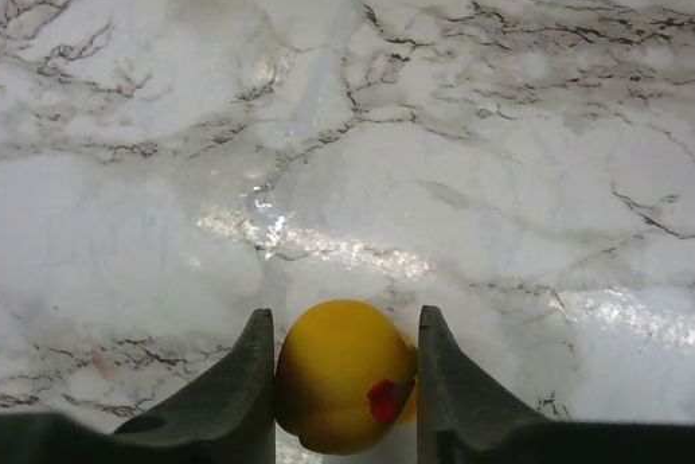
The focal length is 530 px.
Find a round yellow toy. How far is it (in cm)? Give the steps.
Position in the image: (347, 365)
Edges: (346, 300), (346, 453)
Size in the image = 453 - 300 = 153 px
True size ≈ 3.7 cm
Depth = focal length * true size / size in the image = 530 * 3.7 / 153 = 12.8 cm
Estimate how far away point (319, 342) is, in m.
0.125
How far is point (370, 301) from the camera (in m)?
0.176
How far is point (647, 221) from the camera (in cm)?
16.7
